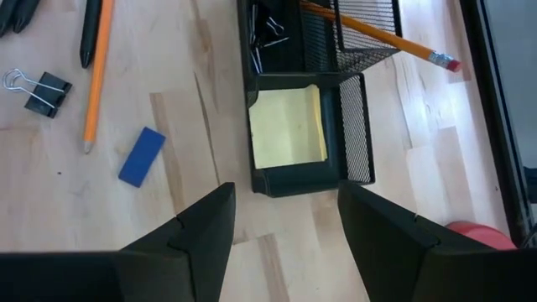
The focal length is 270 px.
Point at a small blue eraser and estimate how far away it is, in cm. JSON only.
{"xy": [141, 157], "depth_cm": 23.6}
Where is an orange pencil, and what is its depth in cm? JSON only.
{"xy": [99, 71], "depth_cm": 23.2}
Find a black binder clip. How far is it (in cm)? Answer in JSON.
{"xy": [42, 91], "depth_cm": 21.7}
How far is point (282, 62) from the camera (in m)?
0.275
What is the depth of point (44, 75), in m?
0.216
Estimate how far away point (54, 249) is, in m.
0.220
